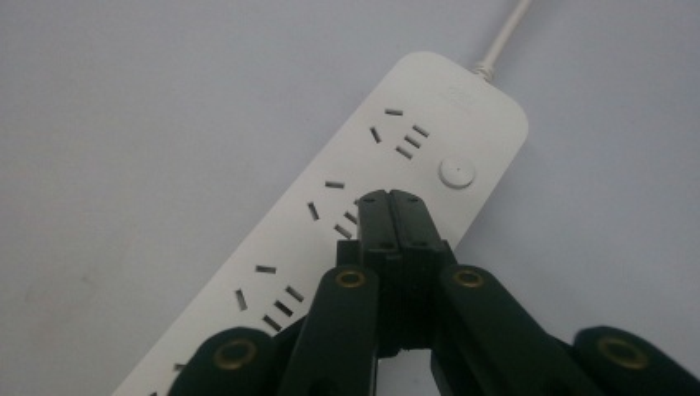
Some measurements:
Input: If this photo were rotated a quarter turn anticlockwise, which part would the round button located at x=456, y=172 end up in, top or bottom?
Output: Top.
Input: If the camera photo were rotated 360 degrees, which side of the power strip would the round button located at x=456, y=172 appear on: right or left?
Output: Right.
